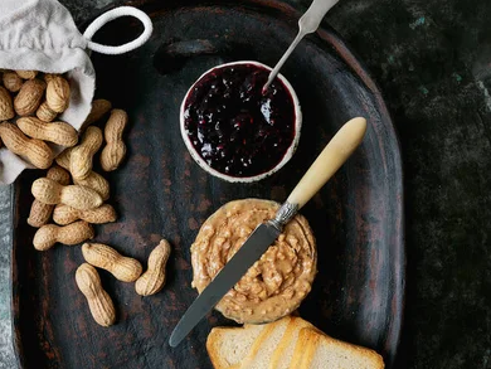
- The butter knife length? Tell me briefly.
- Probably 18.9 centimeters.
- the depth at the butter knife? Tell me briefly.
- About 72.7 centimeters from the camera.
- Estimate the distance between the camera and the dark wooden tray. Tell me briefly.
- Around 78.4 centimeters.
